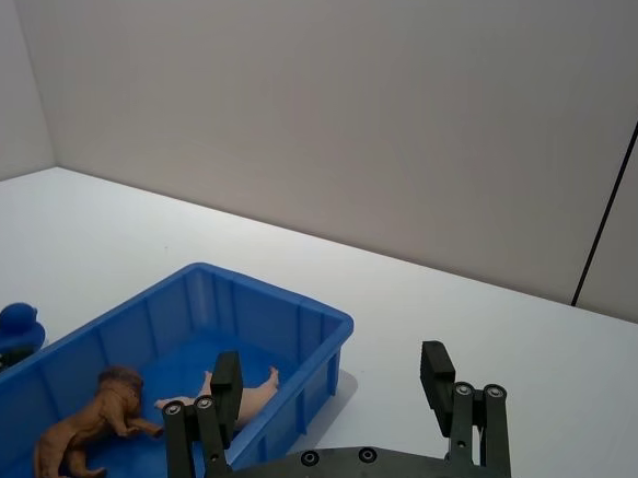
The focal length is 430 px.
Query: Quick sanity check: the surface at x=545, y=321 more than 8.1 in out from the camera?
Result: Yep
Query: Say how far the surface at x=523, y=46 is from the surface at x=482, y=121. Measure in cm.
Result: Roughly 8.1 cm in a straight line.
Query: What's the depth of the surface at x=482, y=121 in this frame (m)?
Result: I'd say 0.475 m.
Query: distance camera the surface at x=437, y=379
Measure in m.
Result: Maybe 0.148 m.
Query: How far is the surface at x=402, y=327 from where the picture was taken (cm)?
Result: Roughly 45.4 cm.
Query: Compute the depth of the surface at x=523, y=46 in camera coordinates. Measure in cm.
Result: Estimated at 43.0 cm.
